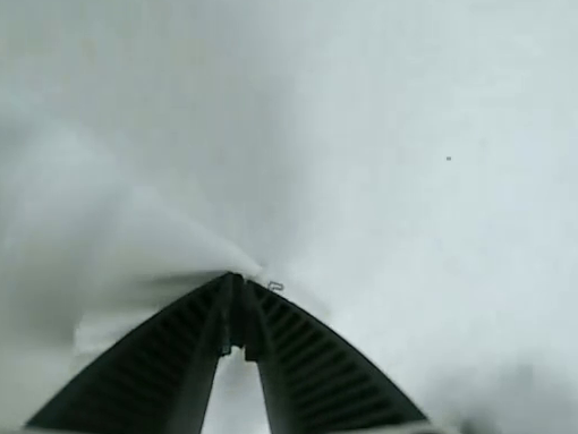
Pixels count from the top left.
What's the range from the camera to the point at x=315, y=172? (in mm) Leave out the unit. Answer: 120
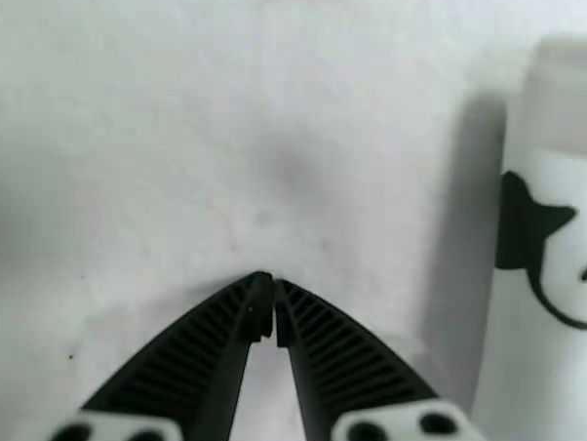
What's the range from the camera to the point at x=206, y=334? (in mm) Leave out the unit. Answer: 106
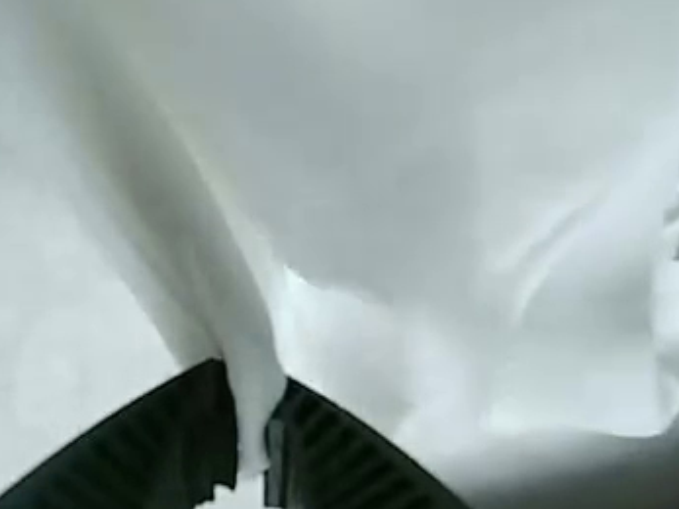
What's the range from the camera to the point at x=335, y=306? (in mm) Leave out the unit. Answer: 161
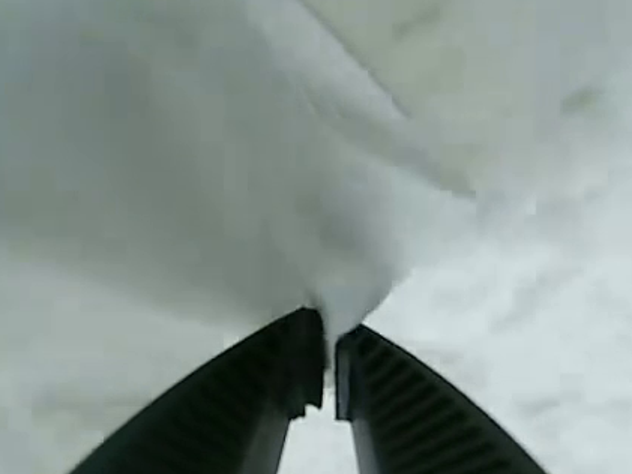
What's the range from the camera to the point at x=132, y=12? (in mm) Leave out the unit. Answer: 112
